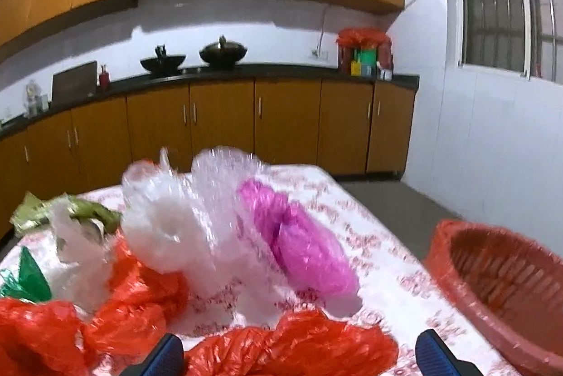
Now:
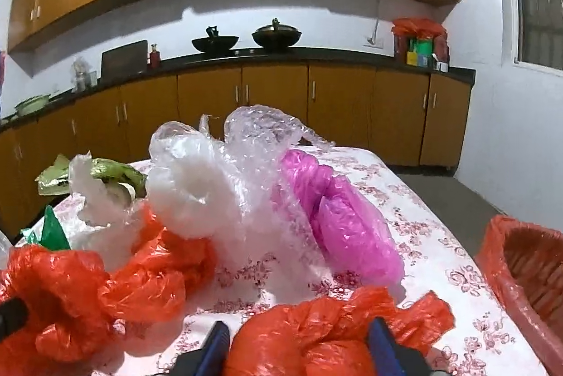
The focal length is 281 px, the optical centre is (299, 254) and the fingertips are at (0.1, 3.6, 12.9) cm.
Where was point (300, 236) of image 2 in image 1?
[263, 262]
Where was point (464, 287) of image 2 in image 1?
[415, 291]
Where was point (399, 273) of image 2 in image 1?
[355, 286]
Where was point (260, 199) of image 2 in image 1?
[226, 231]
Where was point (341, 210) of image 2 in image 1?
[298, 236]
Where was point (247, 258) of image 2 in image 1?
[217, 285]
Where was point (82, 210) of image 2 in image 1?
[62, 250]
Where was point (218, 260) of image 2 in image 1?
[190, 289]
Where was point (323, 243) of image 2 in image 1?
[285, 266]
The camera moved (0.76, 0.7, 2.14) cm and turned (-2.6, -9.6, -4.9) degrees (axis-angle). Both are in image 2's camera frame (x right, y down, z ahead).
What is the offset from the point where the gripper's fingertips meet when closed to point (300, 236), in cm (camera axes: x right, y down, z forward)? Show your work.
In image 1: (263, 262)
Lens distortion: small
Without the rotation = (263, 262) rotated by (2.6, 9.6, 4.9) degrees = (310, 248)
Disparity in y = 248 - 236 = 12 px
Pixels from centre = 248 - 254 = -6 px
Depth = (focal length * move down - pixels from centre * move ahead) / disparity = (281 * 0.7 - (-6) * 2.14) / 12 = (196.7 - (-12.84)) / 12 = 209.54 / 12 = 17.5 cm
Right of the camera = (x - centre x) * depth / focal length = (300 - 299) * 17.5 / 281 = 0.1 cm
Down from the camera = (y - centre y) * depth / focal length = (236 - 254) * 17.5 / 281 = -1.1 cm
From the fingertips = (right, down, depth) - fingertips = (0.1, -1.1, 17.5) - (0.1, 3.6, 12.9) = (0.0, -4.7, 4.6) cm
Between the fingers? no
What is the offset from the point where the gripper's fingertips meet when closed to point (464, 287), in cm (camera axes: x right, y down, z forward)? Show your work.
In image 1: (415, 291)
Lens distortion: too large to triangulate
Depth: about 18.8 cm
Right of the camera: about 12.7 cm
Down from the camera: about 2.6 cm
From the fingertips = (right, down, depth) - fingertips = (12.7, 2.6, 18.8) - (0.1, 3.6, 12.9) = (12.6, -1.0, 5.9) cm
Between the fingers? no
